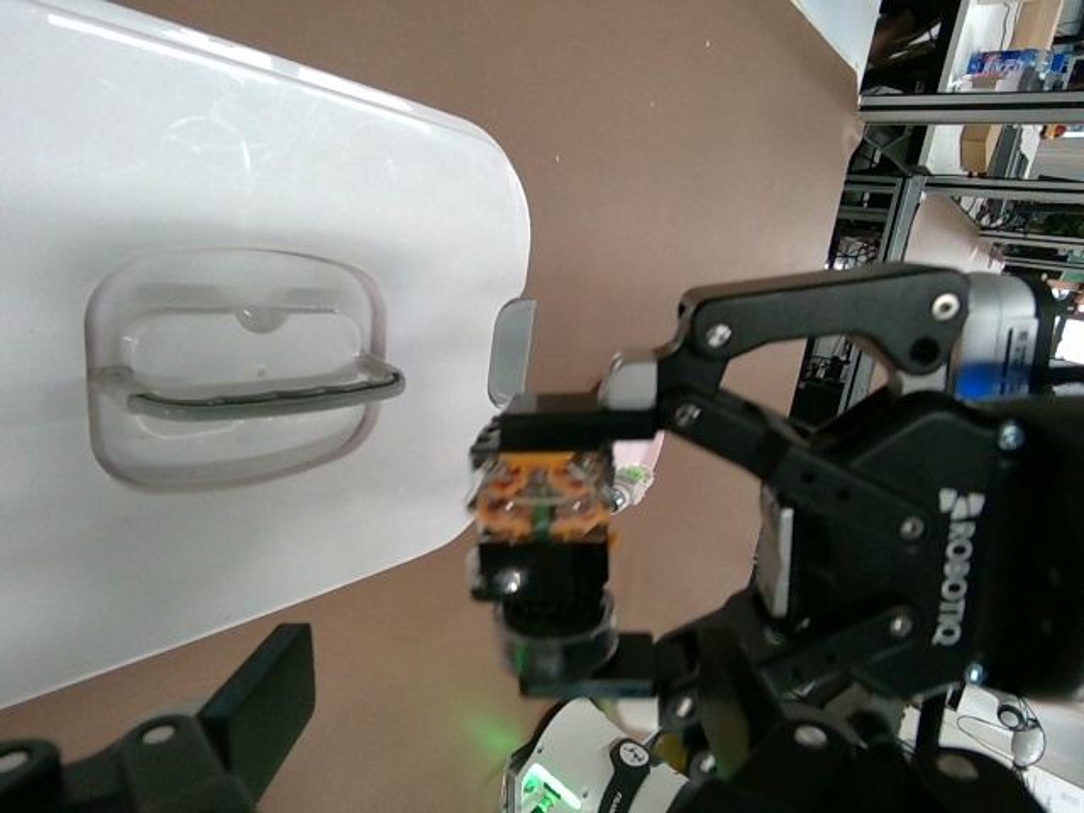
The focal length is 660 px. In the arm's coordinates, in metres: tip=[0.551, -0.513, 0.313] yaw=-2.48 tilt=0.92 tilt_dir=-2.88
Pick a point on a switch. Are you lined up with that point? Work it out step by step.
Switch: pixel (546, 510)
Going straight down, the gripper lands at: (205, 473)
Offset right in the image ≈ 0.020 m
Offset up in the image ≈ 0.032 m (as if seen from straight overhead; perspective puts the point's pixel below the landing spot)
Image right, in the arm's axes = (cos(yaw), sin(yaw)) = (cos(-2.48), sin(-2.48)) = (-0.789, -0.614)
Image up, in the arm's axes = (-sin(yaw), cos(yaw)) = (0.614, -0.789)
Move = offset right * image right + offset up * image up = 0.020 * (-0.789, -0.614) + 0.032 * (0.614, -0.789) = (0.004, -0.038) m
Target = tip + move = (0.551, -0.513) + (0.004, -0.038) = (0.555, -0.551) m
Length of the move = sqrt(0.004^2 + (-0.038)^2) = 0.038 m
Lined up (within 0.02 m)? 0.038 >= 0.02, so no
